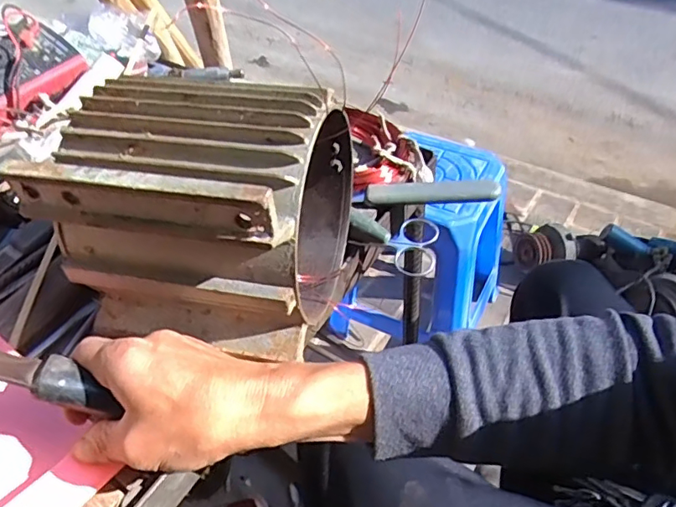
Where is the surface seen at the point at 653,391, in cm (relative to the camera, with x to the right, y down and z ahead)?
(17.6, 7.7, 29.6)

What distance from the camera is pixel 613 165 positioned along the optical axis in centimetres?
219.0

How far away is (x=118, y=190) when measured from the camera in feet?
0.915

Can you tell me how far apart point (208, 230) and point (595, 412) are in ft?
0.787

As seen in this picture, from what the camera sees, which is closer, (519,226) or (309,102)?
(309,102)

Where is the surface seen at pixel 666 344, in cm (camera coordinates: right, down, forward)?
(18.5, 5.1, 30.0)

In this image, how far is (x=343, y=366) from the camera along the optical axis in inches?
12.29

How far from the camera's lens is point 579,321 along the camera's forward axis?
32.5cm

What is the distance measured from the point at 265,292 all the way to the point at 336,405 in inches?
3.09

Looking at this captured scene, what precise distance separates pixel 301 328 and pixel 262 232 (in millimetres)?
105

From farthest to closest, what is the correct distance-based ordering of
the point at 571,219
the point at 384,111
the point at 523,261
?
the point at 384,111, the point at 571,219, the point at 523,261

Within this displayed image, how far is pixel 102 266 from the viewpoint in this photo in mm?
352

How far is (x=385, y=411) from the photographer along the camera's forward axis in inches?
11.94

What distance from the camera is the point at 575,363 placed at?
0.304 m

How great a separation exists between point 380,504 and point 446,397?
256mm

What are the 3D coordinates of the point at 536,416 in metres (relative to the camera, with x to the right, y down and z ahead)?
(0.113, 0.093, 0.304)

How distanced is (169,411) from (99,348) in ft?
0.204

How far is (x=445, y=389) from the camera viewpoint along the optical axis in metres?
0.304

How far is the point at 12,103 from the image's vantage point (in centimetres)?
57.1

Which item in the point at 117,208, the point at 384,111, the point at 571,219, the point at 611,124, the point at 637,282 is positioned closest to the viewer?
the point at 117,208

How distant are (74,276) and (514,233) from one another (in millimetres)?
1545

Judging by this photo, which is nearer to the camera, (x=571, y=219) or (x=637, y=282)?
(x=637, y=282)

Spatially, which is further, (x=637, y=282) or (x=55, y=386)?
(x=637, y=282)
